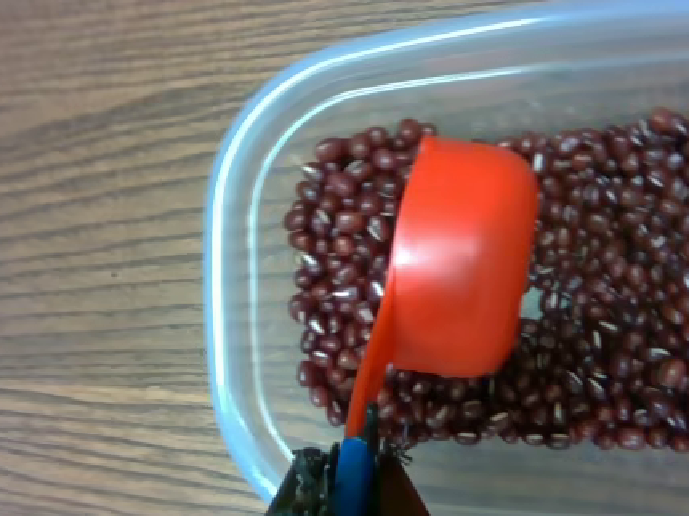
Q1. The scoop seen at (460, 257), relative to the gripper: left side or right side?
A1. right

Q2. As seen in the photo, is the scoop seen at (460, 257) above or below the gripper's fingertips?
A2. above

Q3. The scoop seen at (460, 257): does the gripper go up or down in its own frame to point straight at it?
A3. up

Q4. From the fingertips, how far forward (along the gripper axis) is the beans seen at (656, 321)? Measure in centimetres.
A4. 5.5 cm

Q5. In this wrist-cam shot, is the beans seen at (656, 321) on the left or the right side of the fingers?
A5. right

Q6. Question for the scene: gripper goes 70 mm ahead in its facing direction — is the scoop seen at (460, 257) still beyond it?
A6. no

